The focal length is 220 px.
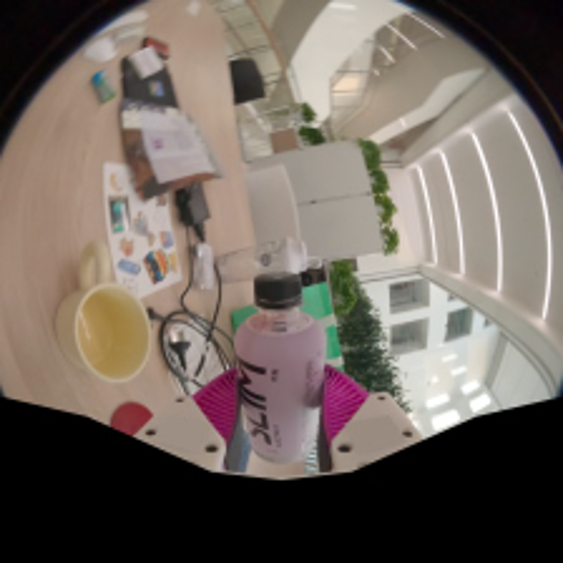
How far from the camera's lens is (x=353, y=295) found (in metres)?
2.964

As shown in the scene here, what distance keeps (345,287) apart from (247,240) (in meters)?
2.434

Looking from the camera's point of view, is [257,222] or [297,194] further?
[297,194]

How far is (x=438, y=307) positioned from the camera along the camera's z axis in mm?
4650

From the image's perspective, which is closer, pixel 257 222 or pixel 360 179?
pixel 257 222

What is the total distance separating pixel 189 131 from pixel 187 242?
31.2 cm

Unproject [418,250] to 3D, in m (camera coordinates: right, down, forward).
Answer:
(3.909, -0.870, 5.422)

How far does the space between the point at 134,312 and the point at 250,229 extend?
67.0 centimetres

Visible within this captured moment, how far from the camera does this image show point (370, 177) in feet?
8.483

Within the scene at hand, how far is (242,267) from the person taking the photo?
49.1 cm

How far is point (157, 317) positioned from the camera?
30.9 cm

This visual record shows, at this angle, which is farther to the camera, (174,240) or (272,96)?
(272,96)

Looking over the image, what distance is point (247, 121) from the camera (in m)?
3.118

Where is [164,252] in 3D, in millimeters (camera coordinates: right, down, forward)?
(-215, -50, 357)

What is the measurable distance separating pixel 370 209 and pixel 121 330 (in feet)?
9.594

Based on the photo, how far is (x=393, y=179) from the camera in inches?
208.45

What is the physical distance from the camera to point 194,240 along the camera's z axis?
1.499 ft

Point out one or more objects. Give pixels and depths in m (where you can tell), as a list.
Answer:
- clear bottle [277,378]
- yellow bowl [111,327]: 0.193 m
- table [76,202]
